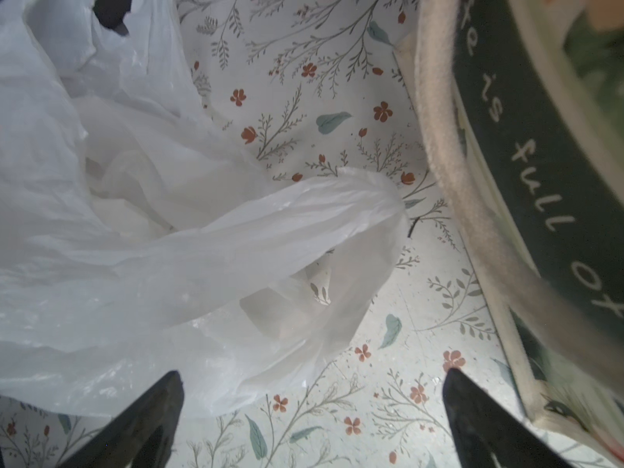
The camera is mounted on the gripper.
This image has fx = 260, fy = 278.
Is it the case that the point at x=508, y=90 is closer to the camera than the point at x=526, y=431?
No
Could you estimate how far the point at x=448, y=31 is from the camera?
0.096 m
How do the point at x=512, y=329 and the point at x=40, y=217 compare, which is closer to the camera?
The point at x=40, y=217
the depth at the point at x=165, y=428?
0.084 m
